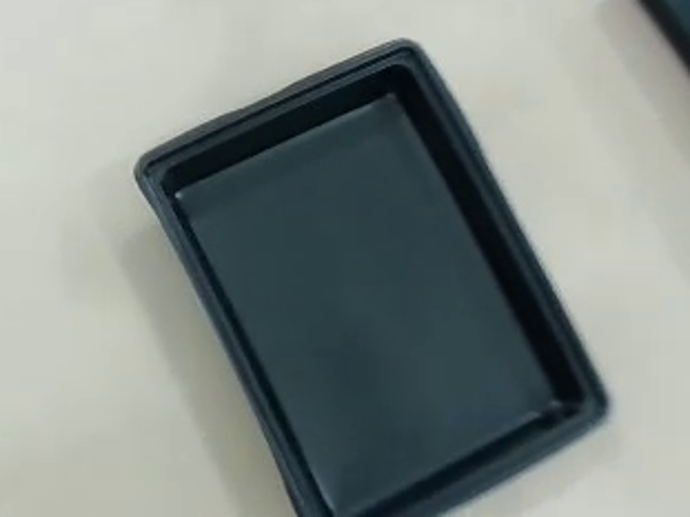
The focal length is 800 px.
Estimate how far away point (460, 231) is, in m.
0.352
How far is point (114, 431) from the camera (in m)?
0.346
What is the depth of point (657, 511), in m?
0.333
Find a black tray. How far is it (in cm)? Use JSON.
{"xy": [413, 365], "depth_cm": 34.5}
